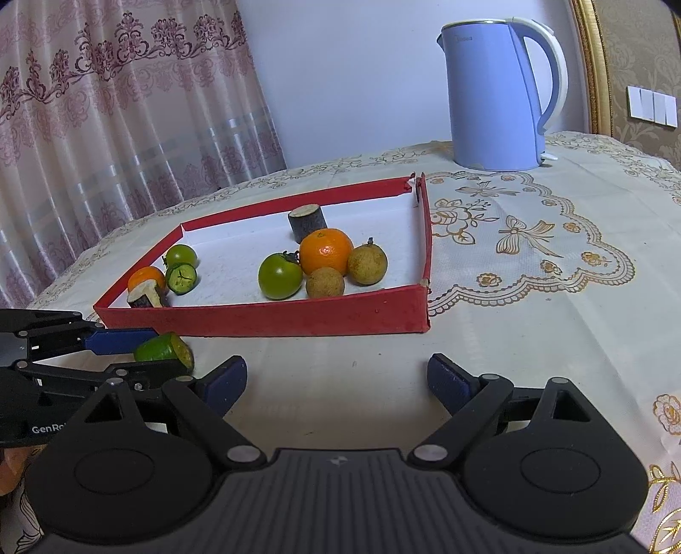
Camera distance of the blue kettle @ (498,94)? 0.329 metres
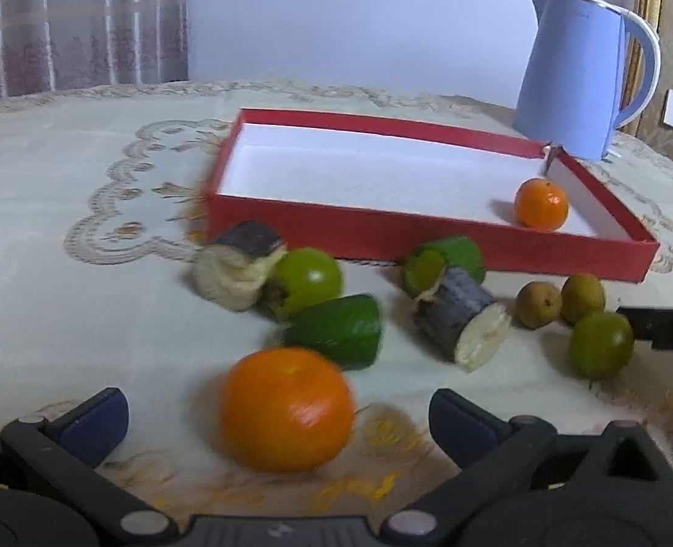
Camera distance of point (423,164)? 0.391 metres
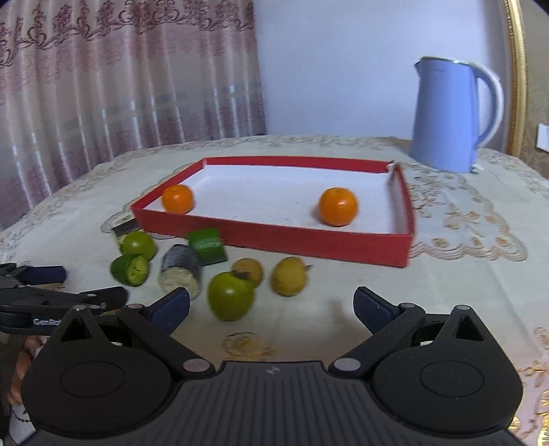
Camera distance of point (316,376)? 0.052 metres
